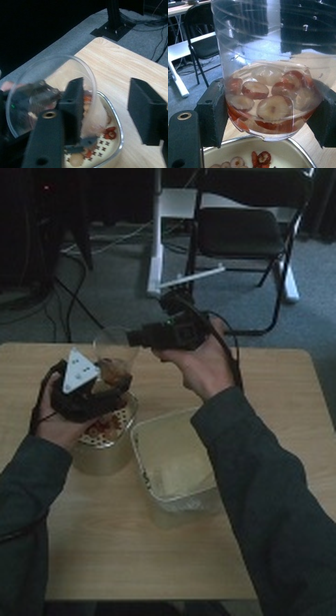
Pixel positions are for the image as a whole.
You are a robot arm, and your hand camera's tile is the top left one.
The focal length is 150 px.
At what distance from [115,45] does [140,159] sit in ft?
1.273

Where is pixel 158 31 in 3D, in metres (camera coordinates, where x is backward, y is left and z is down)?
(-1.399, -0.706, -0.500)

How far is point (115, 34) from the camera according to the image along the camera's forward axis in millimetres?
1515

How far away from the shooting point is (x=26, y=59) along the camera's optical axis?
1342 mm

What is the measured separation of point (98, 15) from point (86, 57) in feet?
4.628

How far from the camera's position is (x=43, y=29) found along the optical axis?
1.301 meters

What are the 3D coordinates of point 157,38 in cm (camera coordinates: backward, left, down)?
(-135.4, -66.9, -42.0)

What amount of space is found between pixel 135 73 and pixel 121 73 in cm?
4.3

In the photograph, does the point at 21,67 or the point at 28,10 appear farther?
the point at 21,67

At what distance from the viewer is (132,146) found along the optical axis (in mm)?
349

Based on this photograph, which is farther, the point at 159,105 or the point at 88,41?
the point at 88,41

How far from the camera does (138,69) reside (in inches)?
18.49

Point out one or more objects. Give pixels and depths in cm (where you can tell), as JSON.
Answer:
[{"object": "metal bowl", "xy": [116, 139], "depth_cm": 25.7}, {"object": "cup", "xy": [33, 91]}]

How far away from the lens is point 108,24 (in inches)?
61.98

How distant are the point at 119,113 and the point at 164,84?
152 millimetres

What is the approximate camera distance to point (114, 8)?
4.562 feet

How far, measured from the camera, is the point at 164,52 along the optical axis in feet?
4.052

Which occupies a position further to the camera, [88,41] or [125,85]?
[88,41]
